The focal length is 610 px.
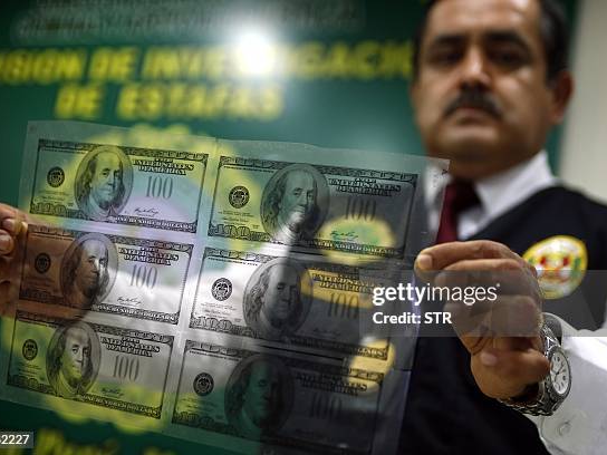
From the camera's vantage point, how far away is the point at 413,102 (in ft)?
3.75

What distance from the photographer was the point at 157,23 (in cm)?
125

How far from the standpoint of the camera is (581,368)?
0.49 m

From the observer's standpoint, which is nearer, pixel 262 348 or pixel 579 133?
pixel 262 348

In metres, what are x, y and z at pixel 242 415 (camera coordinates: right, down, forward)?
(-0.05, 0.14, 0.47)

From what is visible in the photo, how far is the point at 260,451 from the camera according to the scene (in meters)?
0.47

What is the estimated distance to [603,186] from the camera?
3.81ft

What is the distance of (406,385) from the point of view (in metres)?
0.46

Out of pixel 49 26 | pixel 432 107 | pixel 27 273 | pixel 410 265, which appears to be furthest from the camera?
pixel 49 26

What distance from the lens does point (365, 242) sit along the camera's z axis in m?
0.45

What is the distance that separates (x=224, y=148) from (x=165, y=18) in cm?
87

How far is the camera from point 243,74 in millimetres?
1241

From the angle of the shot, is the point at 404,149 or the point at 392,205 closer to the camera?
the point at 392,205

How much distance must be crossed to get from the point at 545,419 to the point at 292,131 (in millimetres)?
785

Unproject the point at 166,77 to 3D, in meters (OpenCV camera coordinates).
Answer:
(-0.28, -0.30, 1.24)

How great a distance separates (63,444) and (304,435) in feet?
0.78

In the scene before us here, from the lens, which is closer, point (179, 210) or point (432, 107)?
point (179, 210)

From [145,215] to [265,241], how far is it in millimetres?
104

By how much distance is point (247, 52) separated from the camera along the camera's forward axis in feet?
4.08

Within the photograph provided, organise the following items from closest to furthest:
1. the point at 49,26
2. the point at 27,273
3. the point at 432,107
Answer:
the point at 27,273, the point at 432,107, the point at 49,26

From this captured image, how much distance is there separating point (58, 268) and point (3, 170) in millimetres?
159

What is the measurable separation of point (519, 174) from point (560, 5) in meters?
0.44

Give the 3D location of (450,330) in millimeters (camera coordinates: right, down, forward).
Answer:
(108, 76, 452)
